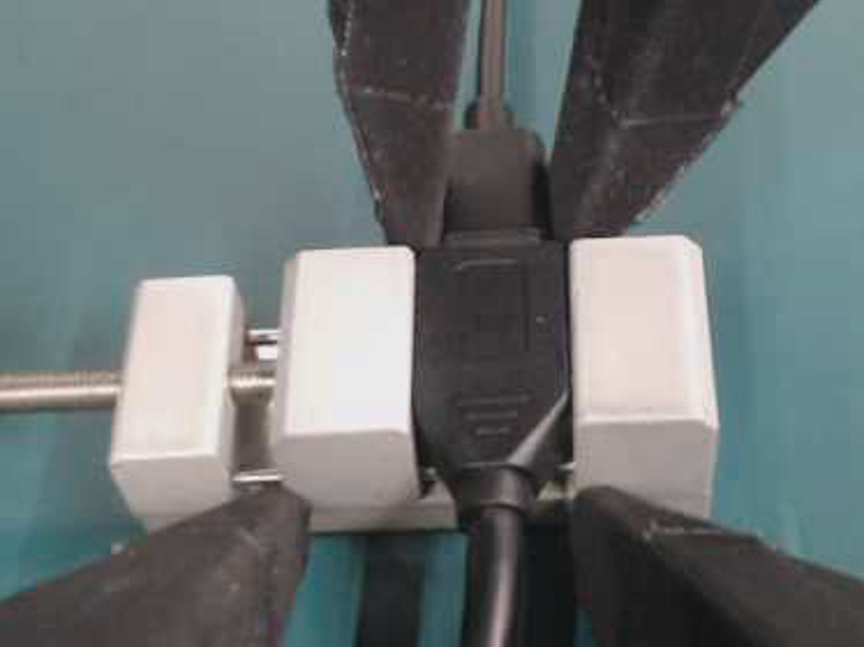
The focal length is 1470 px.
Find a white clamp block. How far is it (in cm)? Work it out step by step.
Location: (641, 377)
Edges: (576, 379), (712, 375)
Span in pixels = √((712 - 576)² + (379 - 375)²) = 136 px
True span ≈ 1.4 cm
Distance = focal length × true span / span in pixels = 1470 × 1.4 / 136 = 15.1 cm
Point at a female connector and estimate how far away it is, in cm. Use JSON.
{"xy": [490, 361], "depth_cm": 15.3}
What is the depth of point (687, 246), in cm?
15.7
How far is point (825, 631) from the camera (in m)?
0.097
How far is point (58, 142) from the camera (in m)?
0.210
